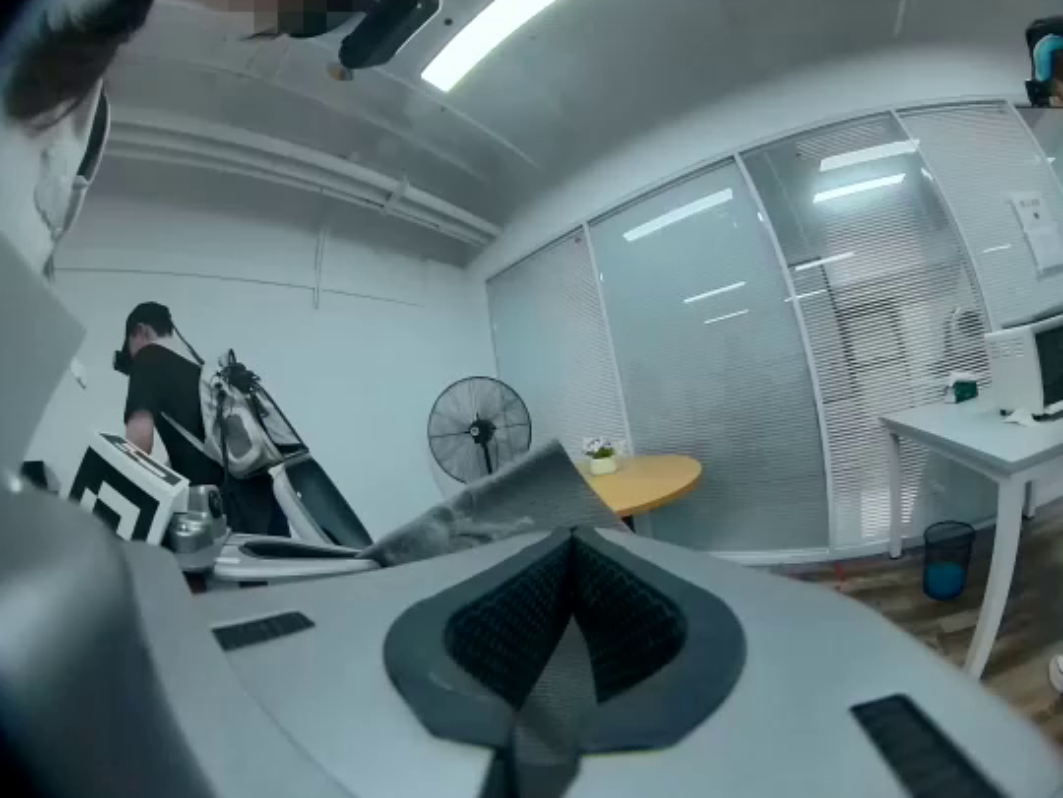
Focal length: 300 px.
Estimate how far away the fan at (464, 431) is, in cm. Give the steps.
True span ≈ 71.8 cm
Edges: (432, 448), (522, 403)
Span in the image = √((522 − 432)² + (448 − 403)²) = 101 px
Depth = focal length × true span ÷ span in the image = 300 × 71.8 ÷ 101 = 213.3 cm
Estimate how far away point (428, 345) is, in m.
2.228
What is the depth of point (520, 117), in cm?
195.3
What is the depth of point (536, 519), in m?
0.203
